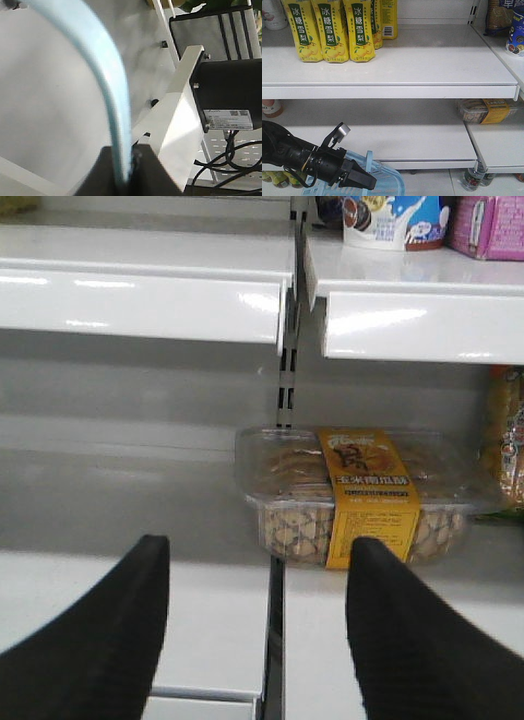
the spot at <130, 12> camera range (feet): 5.9
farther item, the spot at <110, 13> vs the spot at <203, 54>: spot at <110, 13>
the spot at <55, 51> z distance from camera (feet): 4.5
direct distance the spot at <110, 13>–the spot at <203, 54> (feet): 4.0
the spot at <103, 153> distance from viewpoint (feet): 0.4
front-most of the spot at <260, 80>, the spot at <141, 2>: spot at <260, 80>
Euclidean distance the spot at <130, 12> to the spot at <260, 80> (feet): 4.7
